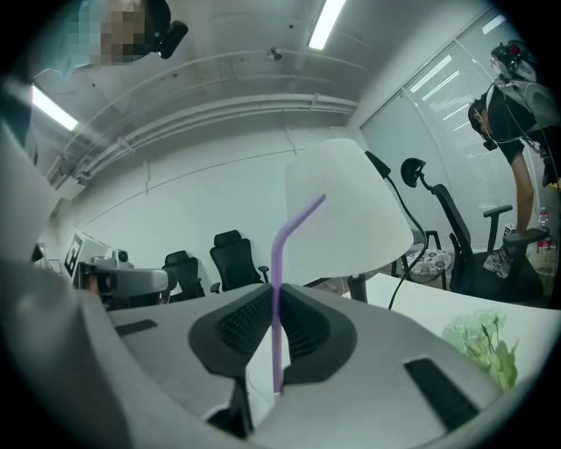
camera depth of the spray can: Not in the image
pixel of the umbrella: Umbrella not found
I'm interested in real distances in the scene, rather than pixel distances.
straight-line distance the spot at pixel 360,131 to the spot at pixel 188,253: 3.58 m
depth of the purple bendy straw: 0.11 m
